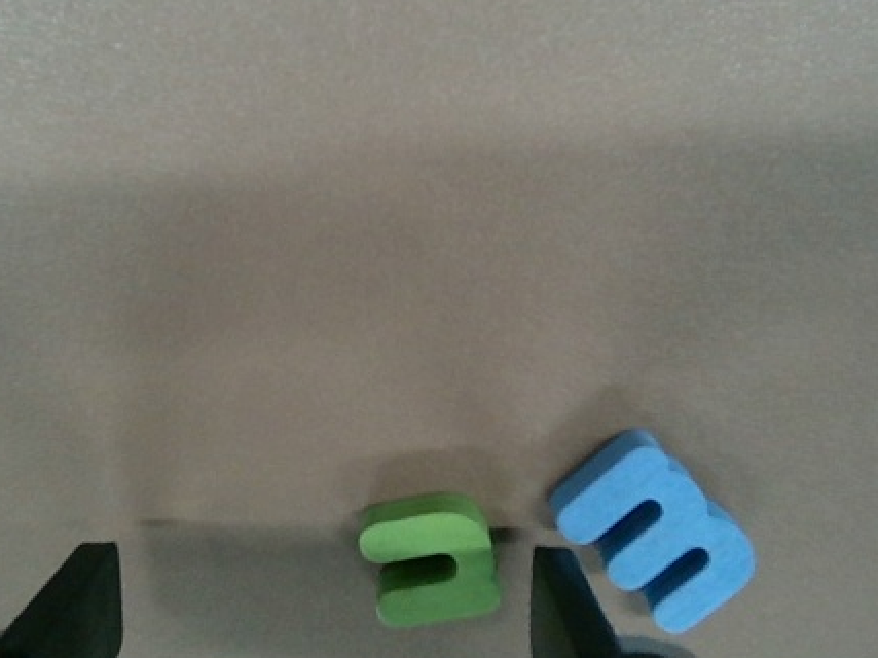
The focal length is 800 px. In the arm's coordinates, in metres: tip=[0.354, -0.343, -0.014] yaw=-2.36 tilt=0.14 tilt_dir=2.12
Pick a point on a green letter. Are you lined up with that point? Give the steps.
Green letter: at (432, 556)
Where the gripper would land: (324, 600)
Offset right in the picture ~ 0.023 m
Offset up in the picture ~ 0.013 m
Picture right, in the arm's axes = (cos(yaw), sin(yaw)) = (cos(-2.36), sin(-2.36)) = (-0.710, -0.704)
Picture up, in the arm's axes = (-sin(yaw), cos(yaw)) = (0.704, -0.710)
Move = offset right * picture right + offset up * picture up = 0.023 * (-0.710, -0.704) + 0.013 * (0.704, -0.710) = (-0.007, -0.025) m
New position = tip + move = (0.354, -0.343) + (-0.007, -0.025) = (0.347, -0.368) m
Distance to move = sqrt((-0.007)**2 + (-0.025)**2) = 0.026 m
Lined up (within 0.02 m)? 0.026 >= 0.02, so no
